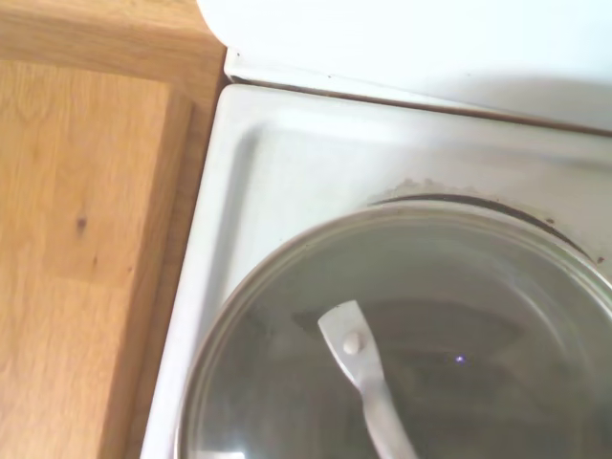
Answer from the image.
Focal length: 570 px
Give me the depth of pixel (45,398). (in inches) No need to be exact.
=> I'd estimate 11 in.
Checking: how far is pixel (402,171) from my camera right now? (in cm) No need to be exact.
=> I'd say 28 cm.
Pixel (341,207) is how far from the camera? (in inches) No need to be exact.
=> That's 11 in.
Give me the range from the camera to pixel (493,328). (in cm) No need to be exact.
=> Close to 20 cm.
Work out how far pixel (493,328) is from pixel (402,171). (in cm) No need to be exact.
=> I get 11 cm.
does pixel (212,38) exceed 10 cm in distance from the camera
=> Yes.
